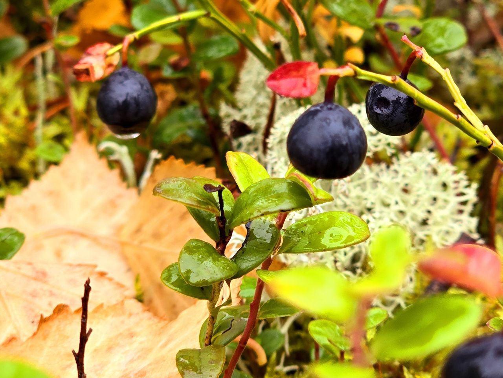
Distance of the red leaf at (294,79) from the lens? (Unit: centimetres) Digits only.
7.9

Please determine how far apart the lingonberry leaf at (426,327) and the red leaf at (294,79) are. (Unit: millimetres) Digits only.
29

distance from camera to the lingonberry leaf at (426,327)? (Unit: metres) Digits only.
0.068

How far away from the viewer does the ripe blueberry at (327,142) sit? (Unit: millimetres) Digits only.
82

